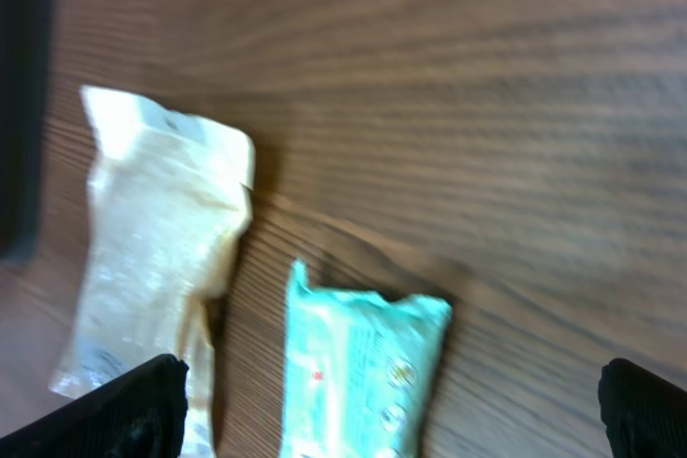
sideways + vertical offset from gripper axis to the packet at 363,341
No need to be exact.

In the tool frame, pointing the fingers straight at the packet at 363,341 calls for a shift of 17 mm to the left and 46 mm down.

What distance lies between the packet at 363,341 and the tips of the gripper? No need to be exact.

The fingertips are 83 mm from the packet at 363,341.

